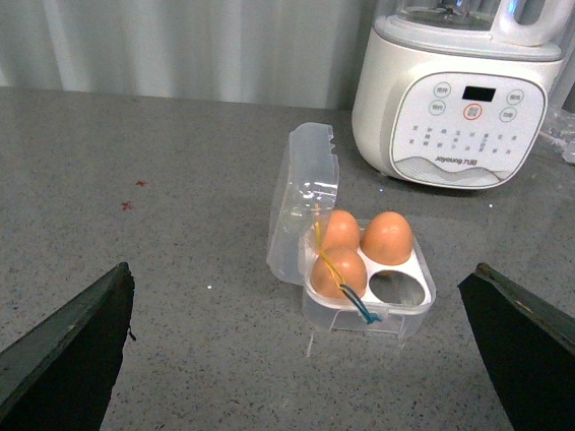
(1) Quick one: lateral offset from the jaws to the box at (x=384, y=322)?
Solution: right by 8.3 centimeters
(2) How far does the TCP still need to travel forward to reach the level of the box at (x=384, y=322)?
Solution: about 13.6 centimeters
